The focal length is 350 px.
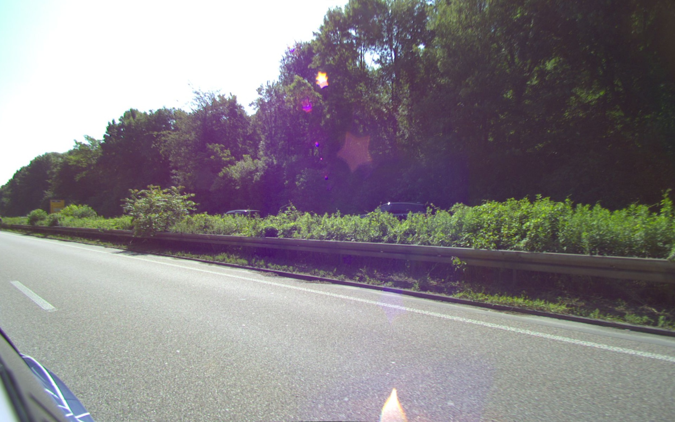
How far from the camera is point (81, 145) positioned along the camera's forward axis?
78.8 m

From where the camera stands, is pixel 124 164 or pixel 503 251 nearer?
pixel 503 251

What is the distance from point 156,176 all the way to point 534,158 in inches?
2204

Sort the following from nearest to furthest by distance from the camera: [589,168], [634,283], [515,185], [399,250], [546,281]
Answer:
[634,283]
[546,281]
[399,250]
[589,168]
[515,185]

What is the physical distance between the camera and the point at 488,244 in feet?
20.8

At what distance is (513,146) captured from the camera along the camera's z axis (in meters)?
20.8

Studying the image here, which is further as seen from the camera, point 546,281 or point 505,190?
point 505,190

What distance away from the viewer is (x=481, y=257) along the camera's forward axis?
622 cm

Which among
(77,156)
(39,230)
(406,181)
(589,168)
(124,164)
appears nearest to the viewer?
(589,168)

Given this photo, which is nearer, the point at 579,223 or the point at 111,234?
the point at 579,223

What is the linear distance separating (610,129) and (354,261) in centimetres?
1900

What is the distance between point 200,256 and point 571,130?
802 inches

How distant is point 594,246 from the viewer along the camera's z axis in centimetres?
548

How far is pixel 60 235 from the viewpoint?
27.9m

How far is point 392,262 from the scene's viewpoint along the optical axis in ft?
26.9

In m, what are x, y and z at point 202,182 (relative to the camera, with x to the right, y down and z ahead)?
(-16.79, -3.41, 45.40)

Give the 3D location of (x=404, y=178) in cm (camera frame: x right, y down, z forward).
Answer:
(571, -238, 2770)

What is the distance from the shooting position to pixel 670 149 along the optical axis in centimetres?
1960

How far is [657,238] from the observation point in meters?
5.23

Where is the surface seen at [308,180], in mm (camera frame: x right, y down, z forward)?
(-2150, -2569, 31548)

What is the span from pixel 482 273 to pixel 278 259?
18.6 feet

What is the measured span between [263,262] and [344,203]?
66.6ft

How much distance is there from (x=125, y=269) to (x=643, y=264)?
12125 mm
